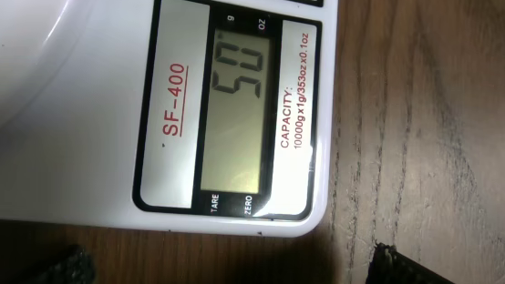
Q1. If the robot shifts sideways to the camera's left, does it go toward or away from the white scale at (137,107)?
A1. toward

Q2. Turn this picture through a half turn: is the white scale at (137,107) then on the right or left of it?
A2. right

